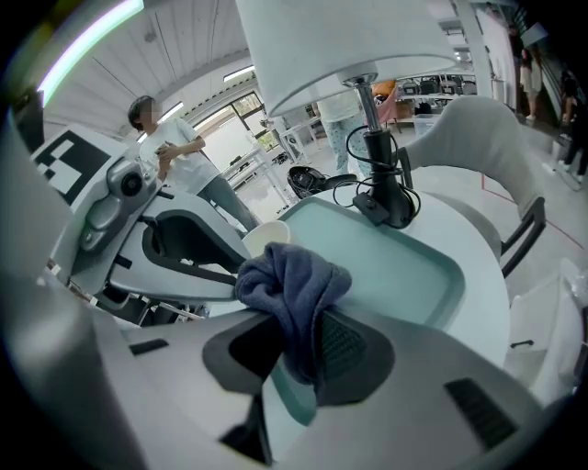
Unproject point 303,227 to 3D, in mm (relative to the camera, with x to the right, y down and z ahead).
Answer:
(14, -11, 293)

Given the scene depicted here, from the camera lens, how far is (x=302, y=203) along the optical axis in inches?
13.61

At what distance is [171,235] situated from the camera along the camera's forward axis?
3.77 inches

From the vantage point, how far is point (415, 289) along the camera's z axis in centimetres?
12.2

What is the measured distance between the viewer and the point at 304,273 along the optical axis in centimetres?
9.6

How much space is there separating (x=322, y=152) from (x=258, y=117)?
110.37 inches

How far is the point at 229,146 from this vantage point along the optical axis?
365.8 centimetres

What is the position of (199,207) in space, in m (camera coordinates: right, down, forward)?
(-0.085, -0.021, 0.107)

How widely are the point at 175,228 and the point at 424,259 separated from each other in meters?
0.270

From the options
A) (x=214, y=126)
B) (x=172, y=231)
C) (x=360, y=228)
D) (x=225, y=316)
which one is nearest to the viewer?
(x=225, y=316)

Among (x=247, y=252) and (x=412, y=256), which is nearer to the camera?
(x=247, y=252)

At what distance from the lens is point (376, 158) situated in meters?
0.155

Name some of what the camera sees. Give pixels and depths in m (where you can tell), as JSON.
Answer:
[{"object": "white worktop", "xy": [482, 274]}, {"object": "teal tray", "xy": [404, 257], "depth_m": 0.154}]

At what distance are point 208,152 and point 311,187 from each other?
399.8 centimetres

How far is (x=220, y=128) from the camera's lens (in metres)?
3.316

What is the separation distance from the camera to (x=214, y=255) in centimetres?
10.6

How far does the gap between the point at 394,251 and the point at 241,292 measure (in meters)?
0.191

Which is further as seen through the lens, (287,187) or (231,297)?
(287,187)
